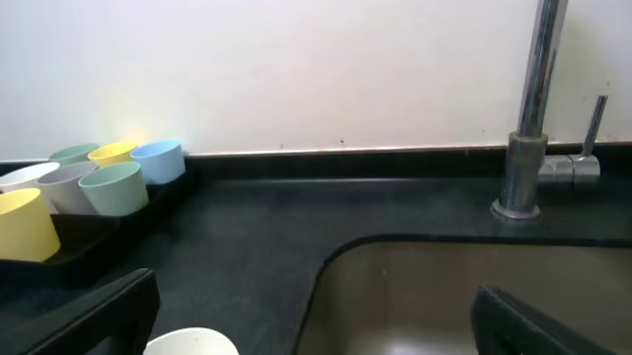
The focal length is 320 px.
How much more forward travel do the fingers need to be level with the white cup @ (192,340)? Roughly is fine. 5 centimetres
Gripper aimed at the white cup @ (192,340), within 4.8 centimetres? Yes or no? No
Tell the distance of the fingers tips to the shallow black square tray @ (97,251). Roughly is fine. 37 centimetres
Report the distance the faucet @ (514,205) lies ahead of the fingertips along the gripper's heading. Roughly is fine. 25 centimetres
how much distance between gripper fingers and the yellow cup @ (30,240)
Roughly is fine. 45 centimetres
